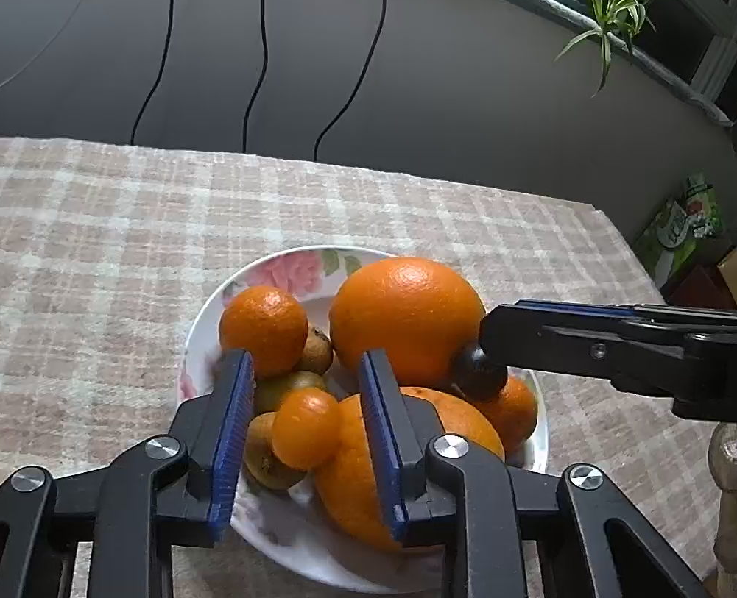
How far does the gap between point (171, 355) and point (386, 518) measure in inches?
6.37

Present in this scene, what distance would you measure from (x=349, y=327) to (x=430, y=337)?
1.42 inches

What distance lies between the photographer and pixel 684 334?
9.4cm

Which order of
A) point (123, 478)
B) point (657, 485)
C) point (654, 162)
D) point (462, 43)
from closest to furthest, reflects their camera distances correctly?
point (123, 478), point (657, 485), point (462, 43), point (654, 162)

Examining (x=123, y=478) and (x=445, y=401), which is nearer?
(x=123, y=478)

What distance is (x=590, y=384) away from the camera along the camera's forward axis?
0.968 ft

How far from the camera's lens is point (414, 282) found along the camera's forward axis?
0.660ft

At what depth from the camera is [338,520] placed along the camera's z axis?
151 millimetres

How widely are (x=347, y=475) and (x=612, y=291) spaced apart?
351 mm

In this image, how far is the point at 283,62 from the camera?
40.3 cm

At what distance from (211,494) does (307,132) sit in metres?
0.46

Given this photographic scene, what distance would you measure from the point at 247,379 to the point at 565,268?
350 millimetres

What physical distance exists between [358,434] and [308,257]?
11.4 cm

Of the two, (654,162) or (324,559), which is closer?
(324,559)

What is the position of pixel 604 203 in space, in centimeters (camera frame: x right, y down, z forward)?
(42.0, -15.4, 70.9)

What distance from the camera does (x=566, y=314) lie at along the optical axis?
13.3 cm

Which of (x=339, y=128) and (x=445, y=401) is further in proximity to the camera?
(x=339, y=128)

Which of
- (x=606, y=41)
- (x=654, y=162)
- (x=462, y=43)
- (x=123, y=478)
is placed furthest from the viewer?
(x=654, y=162)

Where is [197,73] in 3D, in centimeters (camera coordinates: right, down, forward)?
(-16.6, -22.4, 38.7)

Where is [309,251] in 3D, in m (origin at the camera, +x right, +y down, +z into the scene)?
(-0.032, -0.026, 0.241)

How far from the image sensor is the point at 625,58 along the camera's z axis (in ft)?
1.59

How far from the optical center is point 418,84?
1.503ft

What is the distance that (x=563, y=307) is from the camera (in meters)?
0.14
